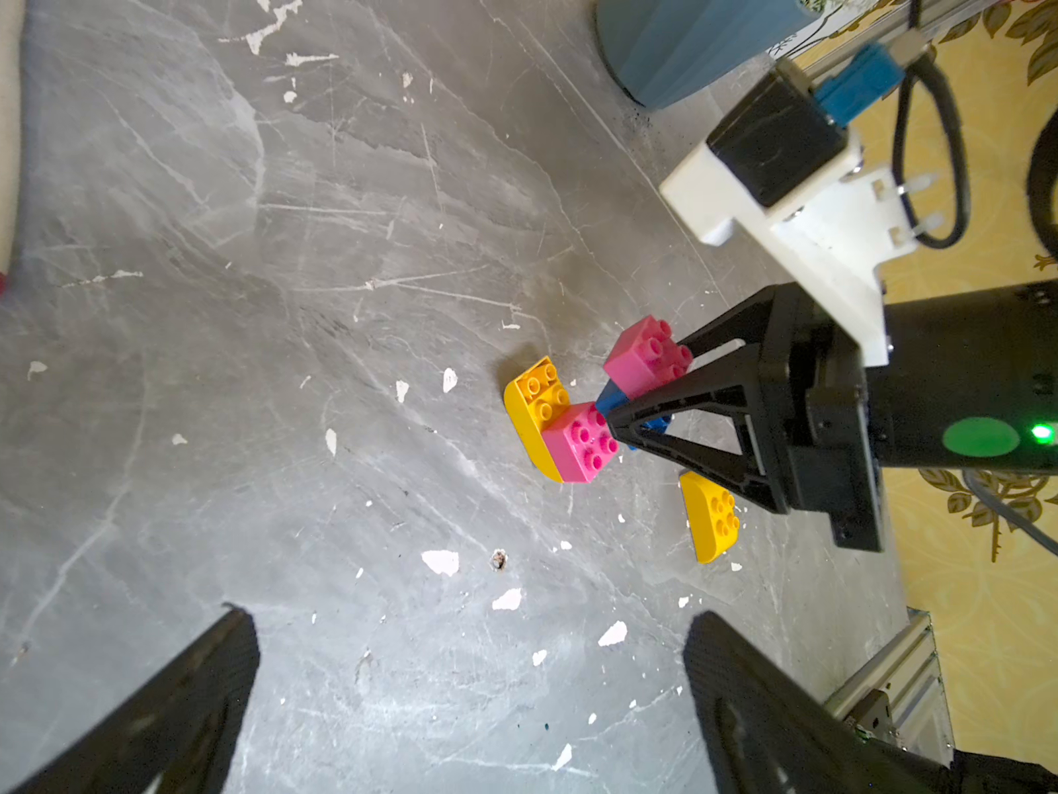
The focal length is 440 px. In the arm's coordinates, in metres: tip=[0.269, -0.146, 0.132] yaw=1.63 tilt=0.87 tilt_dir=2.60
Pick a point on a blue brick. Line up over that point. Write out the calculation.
Blue brick: at (615, 399)
Spot straight below the gripper: (310, 561)
Gap right in the picture ≈ 0.133 m
Gap up in the picture ≈ 0.071 m
Picture right, in the arm's axes = (cos(yaw), sin(yaw)) = (cos(1.63), sin(1.63)) = (-0.059, 0.998)
Picture up, in the arm's axes = (-sin(yaw), cos(yaw)) = (-0.998, -0.059)
Move = gap right × picture right + gap up × picture up = 0.133 × (-0.059, 0.998) + 0.071 × (-0.998, -0.059) = (-0.079, 0.129) m
Goal = tip + move = (0.269, -0.146) + (-0.079, 0.129) = (0.190, -0.017) m
Distance to move = √((-0.079)² + 0.129²) = 0.151 m
Already lined up (within 0.02 m)? 0.151 ≥ 0.02, so no
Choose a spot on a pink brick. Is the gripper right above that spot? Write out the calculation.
Pink brick: at (649, 347)
Spot straight below the gripper: (310, 561)
Gap right in the picture ≈ 0.129 m
Gap up in the picture ≈ 0.090 m
Picture right, in the arm's axes = (cos(yaw), sin(yaw)) = (cos(1.63), sin(1.63)) = (-0.059, 0.998)
Picture up, in the arm's axes = (-sin(yaw), cos(yaw)) = (-0.998, -0.059)
Move = gap right × picture right + gap up × picture up = 0.129 × (-0.059, 0.998) + 0.090 × (-0.998, -0.059) = (-0.097, 0.123) m
Goal = tip + move = (0.269, -0.146) + (-0.097, 0.123) = (0.172, -0.023) m
Distance to move = √((-0.097)² + 0.123²) = 0.157 m
Lined up (within 0.02 m)? 0.157 ≥ 0.02, so no
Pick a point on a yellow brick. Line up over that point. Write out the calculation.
Yellow brick: at (538, 394)
Spot straight below the gripper: (310, 561)
Gap right in the picture ≈ 0.119 m
Gap up in the picture ≈ 0.078 m
Picture right, in the arm's axes = (cos(yaw), sin(yaw)) = (cos(1.63), sin(1.63)) = (-0.059, 0.998)
Picture up, in the arm's axes = (-sin(yaw), cos(yaw)) = (-0.998, -0.059)
Move = gap right × picture right + gap up × picture up = 0.119 × (-0.059, 0.998) + 0.078 × (-0.998, -0.059) = (-0.085, 0.114) m
Goal = tip + move = (0.269, -0.146) + (-0.085, 0.114) = (0.184, -0.032) m
Distance to move = √((-0.085)² + 0.114²) = 0.142 m
Already lined up (within 0.02 m)? 0.142 ≥ 0.02, so no
